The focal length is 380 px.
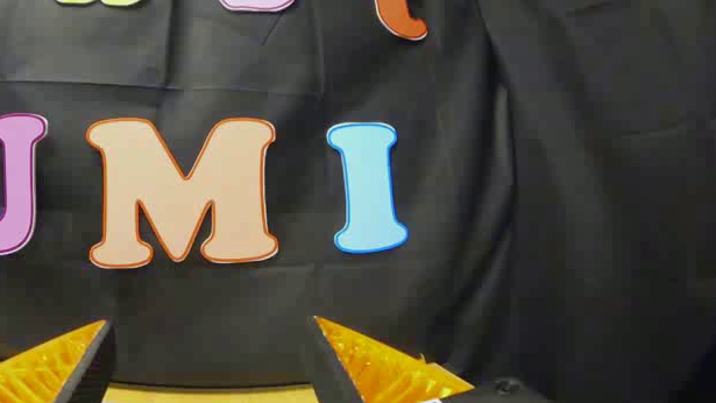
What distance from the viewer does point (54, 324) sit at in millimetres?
513

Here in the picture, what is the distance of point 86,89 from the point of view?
551 millimetres

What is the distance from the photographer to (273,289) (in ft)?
2.300

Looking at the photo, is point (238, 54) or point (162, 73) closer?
point (162, 73)

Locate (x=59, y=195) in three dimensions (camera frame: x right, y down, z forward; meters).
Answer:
(-0.535, -0.002, 0.524)

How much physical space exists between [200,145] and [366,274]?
453mm

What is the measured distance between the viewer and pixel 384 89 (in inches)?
35.03

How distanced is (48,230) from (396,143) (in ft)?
2.547

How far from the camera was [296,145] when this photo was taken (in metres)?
0.758

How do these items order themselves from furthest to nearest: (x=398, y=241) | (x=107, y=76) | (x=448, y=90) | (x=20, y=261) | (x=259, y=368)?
(x=448, y=90) → (x=398, y=241) → (x=259, y=368) → (x=107, y=76) → (x=20, y=261)

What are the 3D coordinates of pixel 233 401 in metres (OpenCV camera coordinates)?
(-0.202, 0.463, 0.629)

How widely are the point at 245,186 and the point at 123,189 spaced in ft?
0.760

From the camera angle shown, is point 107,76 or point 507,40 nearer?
point 107,76

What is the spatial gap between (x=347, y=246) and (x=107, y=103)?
587 mm

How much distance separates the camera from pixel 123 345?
57.7 centimetres

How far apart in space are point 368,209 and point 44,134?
685mm

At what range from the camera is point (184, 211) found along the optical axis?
2.064 ft

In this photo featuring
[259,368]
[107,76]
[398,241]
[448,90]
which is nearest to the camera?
[107,76]

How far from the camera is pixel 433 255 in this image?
856mm

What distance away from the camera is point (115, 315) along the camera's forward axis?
57.1cm

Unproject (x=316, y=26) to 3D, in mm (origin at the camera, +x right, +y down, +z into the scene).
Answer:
(-73, -484, 832)

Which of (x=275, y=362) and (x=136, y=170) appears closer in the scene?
(x=136, y=170)

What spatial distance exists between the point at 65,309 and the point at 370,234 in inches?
25.35
